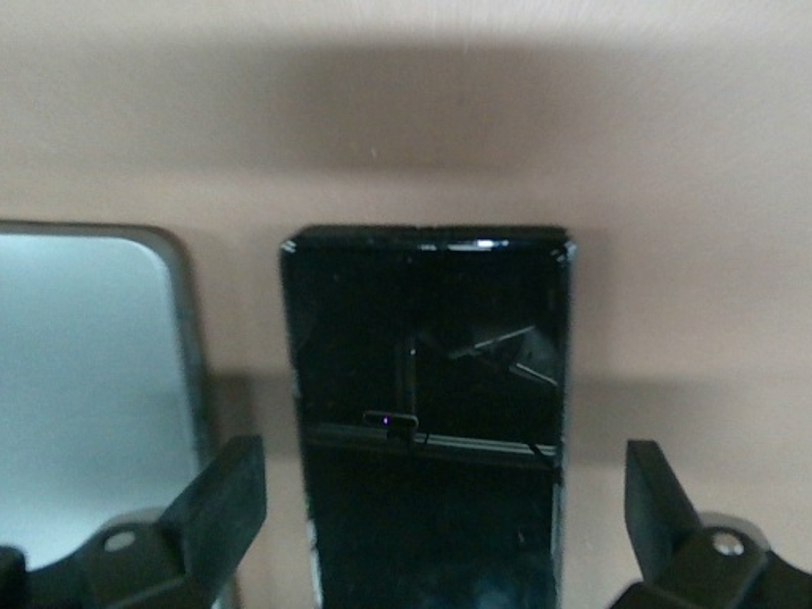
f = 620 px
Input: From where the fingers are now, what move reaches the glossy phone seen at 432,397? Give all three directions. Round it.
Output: Left 0 centimetres, up 2 centimetres, back 1 centimetre.
